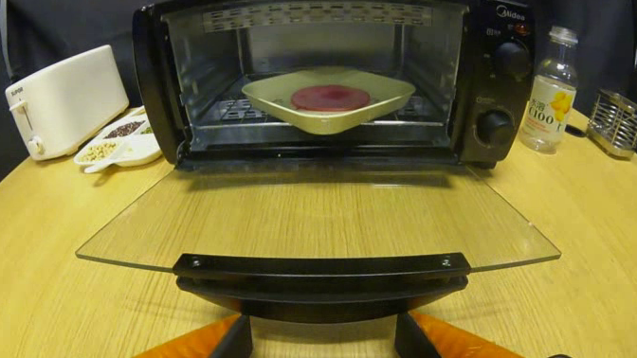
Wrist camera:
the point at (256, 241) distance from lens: 21 cm
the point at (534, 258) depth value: 18 cm
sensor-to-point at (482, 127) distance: 22 cm
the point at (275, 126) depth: 26 cm
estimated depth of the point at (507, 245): 19 cm
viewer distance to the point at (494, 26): 17 cm
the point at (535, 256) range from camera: 18 cm
